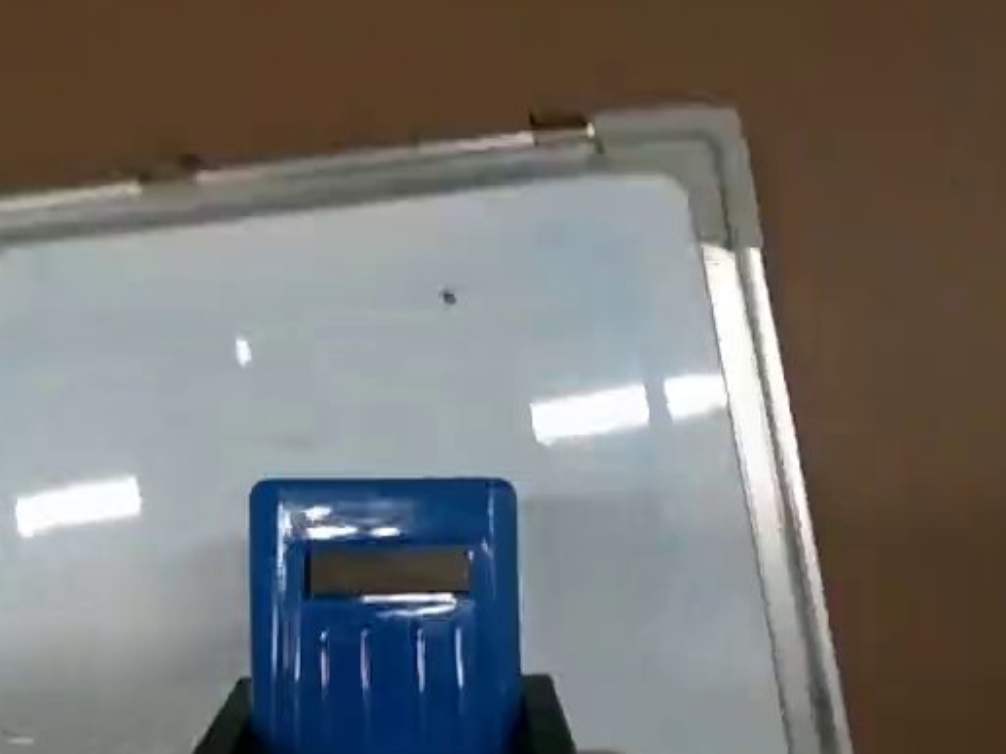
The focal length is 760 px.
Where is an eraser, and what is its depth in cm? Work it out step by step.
Location: (383, 688)
Endpoints: (250, 689), (523, 689)
Size in the image = 523 - 250 = 273 px
True size ≈ 4.6 cm
Distance = focal length · true size / size in the image = 760 · 4.6 / 273 = 12.8 cm
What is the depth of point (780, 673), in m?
0.195
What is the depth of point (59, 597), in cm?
20.7
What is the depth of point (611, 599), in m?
0.197
